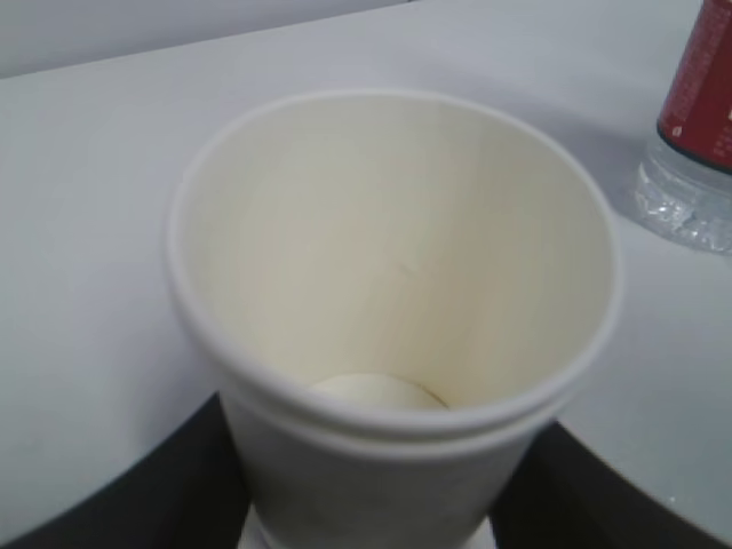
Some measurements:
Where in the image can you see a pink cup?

I can't answer that: there isn't a pink cup in the photo.

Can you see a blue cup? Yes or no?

no

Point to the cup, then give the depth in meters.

395,321, 0.137 m

